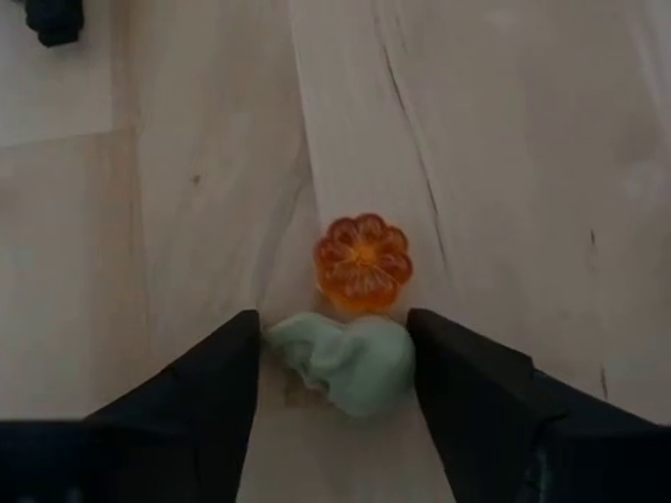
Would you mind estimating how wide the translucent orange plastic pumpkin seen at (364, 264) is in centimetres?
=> 2.2
